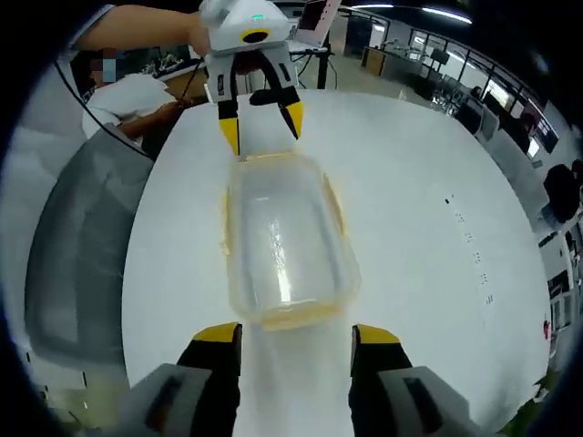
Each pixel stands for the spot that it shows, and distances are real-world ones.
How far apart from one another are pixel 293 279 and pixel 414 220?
210 millimetres

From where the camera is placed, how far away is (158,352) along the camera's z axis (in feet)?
0.54

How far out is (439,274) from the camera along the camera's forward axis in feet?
0.72

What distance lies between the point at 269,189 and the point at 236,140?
102 millimetres

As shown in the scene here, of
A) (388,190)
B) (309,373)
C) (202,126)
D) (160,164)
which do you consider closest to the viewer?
(309,373)

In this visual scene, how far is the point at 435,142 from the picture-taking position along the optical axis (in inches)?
15.31

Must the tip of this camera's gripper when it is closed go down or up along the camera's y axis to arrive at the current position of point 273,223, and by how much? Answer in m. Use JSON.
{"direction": "up", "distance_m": 0.068}

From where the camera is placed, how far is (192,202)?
274 millimetres

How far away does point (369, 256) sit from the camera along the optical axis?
234 mm

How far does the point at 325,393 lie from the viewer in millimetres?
155

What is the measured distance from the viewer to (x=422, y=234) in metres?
0.25

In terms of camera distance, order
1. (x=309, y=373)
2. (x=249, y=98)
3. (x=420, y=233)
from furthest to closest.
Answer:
1. (x=249, y=98)
2. (x=420, y=233)
3. (x=309, y=373)

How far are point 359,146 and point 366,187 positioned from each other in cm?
11.4

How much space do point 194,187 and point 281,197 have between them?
153 mm

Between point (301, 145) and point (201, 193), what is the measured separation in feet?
0.65

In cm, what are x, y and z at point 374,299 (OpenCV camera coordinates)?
(9.9, 8.0, 20.8)

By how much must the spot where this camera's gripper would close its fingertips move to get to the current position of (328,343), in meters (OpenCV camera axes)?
(0.028, 0.068, 0.057)

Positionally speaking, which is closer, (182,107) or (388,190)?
(388,190)

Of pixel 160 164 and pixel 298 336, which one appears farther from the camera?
pixel 160 164

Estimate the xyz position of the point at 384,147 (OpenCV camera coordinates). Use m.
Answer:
(0.197, -0.184, 0.348)

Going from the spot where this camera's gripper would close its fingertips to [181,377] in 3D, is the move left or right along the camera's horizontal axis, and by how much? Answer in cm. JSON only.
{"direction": "left", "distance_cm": 5.0}

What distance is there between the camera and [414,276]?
0.22m

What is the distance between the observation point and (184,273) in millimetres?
220

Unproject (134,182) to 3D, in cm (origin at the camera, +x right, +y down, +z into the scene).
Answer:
(-34.5, -11.0, 30.2)

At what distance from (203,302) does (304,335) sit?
0.411ft

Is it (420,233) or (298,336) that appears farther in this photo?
(420,233)

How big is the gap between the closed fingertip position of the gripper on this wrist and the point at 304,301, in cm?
8.4
